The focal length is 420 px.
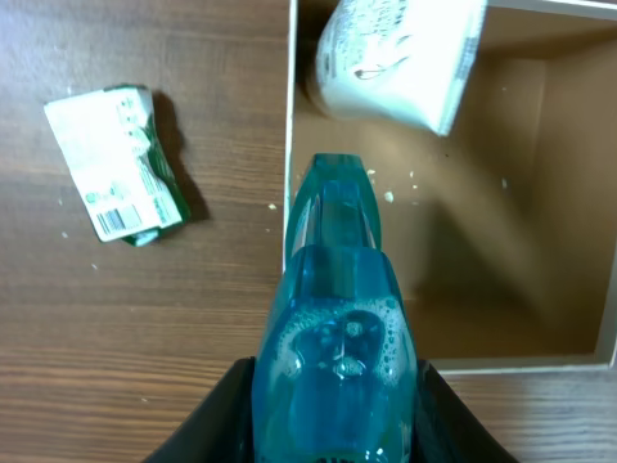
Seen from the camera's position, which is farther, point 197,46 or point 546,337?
point 197,46

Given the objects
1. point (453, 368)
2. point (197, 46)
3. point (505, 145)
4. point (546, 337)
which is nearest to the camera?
point (453, 368)

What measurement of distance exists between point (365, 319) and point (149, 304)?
0.882 feet

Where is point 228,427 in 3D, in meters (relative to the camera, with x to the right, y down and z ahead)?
(-0.013, 0.031, 0.068)

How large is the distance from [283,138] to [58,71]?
146 mm

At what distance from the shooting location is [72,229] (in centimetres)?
29.3

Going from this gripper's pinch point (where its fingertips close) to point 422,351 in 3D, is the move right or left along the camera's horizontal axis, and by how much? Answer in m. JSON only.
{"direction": "right", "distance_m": 0.060}

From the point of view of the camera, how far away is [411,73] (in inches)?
3.74

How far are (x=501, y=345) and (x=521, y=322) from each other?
49 millimetres

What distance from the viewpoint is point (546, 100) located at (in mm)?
281

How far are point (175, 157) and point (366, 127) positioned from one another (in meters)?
0.131

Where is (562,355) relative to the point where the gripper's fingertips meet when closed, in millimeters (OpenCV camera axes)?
(139, 37, 132)

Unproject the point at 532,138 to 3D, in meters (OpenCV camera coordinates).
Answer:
(0.163, -0.068, 0.292)

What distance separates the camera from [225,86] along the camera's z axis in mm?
278

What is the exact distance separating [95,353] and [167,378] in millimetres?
54

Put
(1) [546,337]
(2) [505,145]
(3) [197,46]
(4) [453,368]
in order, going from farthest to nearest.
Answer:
(2) [505,145], (3) [197,46], (1) [546,337], (4) [453,368]

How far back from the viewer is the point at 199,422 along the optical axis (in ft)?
0.218

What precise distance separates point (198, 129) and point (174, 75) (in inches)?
1.44

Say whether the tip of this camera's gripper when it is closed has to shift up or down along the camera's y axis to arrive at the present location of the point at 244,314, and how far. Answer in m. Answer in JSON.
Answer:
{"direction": "down", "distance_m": 0.027}

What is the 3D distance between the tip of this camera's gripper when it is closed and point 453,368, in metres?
0.145

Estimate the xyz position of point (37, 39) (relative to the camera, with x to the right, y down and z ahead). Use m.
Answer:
(-0.167, -0.119, 0.268)

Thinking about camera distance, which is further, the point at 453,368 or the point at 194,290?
the point at 194,290

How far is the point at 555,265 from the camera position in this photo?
267 millimetres

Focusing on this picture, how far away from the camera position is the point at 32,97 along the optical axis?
0.901 feet

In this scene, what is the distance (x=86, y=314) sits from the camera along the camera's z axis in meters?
0.305

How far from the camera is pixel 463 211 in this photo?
30.2 centimetres
